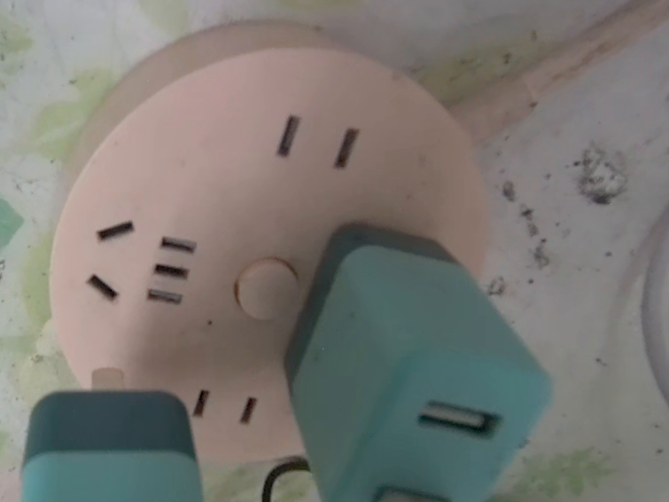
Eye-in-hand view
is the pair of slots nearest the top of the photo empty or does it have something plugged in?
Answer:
that pair of slots is empty.
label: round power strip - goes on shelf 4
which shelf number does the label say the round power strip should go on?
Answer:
it should go on shelf 4.
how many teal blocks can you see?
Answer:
there are two teal blocks.
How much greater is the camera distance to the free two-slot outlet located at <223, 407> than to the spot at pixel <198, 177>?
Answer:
Close to 1.1 inches.
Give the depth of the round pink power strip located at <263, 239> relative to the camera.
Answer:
Roughly 5.3 inches.
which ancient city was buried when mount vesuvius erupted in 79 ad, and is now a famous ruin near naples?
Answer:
that was pompeii.
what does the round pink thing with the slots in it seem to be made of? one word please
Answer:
plastic
